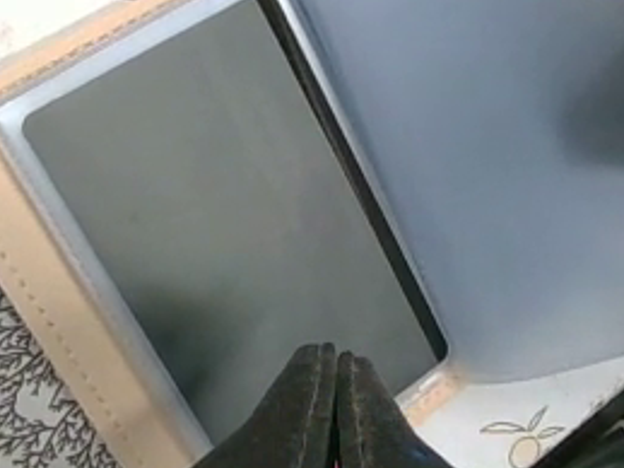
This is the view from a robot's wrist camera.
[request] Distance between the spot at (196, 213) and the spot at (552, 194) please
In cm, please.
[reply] 6.7 centimeters
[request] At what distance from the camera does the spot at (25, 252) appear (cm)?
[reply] 16.9 centimeters
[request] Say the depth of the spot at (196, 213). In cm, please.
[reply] 17.7 centimeters
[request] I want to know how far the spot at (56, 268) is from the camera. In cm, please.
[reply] 17.0 centimeters
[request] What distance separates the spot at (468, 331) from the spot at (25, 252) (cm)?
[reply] 8.9 centimeters
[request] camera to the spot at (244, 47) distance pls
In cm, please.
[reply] 17.8 centimeters
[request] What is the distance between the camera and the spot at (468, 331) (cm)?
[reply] 19.6 centimeters
